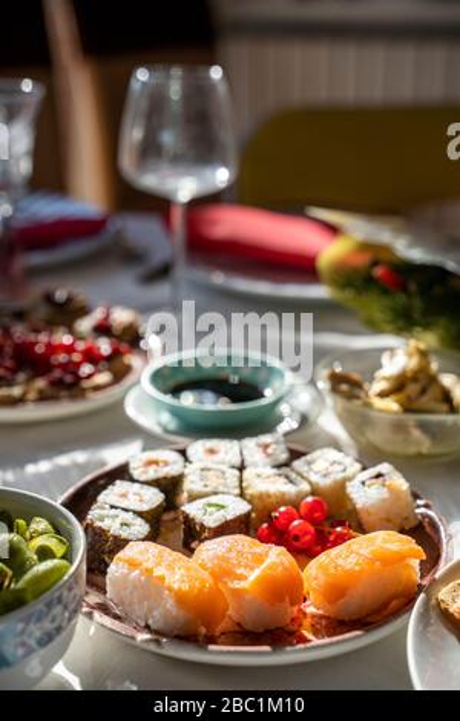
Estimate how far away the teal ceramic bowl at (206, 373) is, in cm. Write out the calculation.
Edge pixels: (140, 383), (293, 383)
True size: about 10.7 cm
Size in pixels = 293 - 140 = 153 px
Focal length: about 1470 px
Distance from the camera = focal length * true size / size in pixels = 1470 * 10.7 / 153 = 102.8 cm
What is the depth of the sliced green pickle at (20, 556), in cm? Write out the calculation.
Edge pixels: (9, 534), (35, 564)
True size: about 2.0 cm
Size in pixels = sqrt((35 - 9)^2 + (564 - 534)^2) = 40 px
Distance from the camera = focal length * true size / size in pixels = 1470 * 2.0 / 40 = 73.5 cm
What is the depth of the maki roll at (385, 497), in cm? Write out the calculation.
Edge pixels: (373, 466), (402, 532)
True size: about 4.2 cm
Size in pixels = sqrt((402 - 373)^2 + (532 - 466)^2) = 72 px
Distance from the camera = focal length * true size / size in pixels = 1470 * 4.2 / 72 = 85.8 cm
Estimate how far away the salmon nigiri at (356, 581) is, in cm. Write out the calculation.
Edge pixels: (304, 590), (425, 557)
True size: about 6.6 cm
Size in pixels = sqrt((425 - 304)^2 + (590 - 557)^2) = 125 px
Distance from the camera = focal length * true size / size in pixels = 1470 * 6.6 / 125 = 77.6 cm
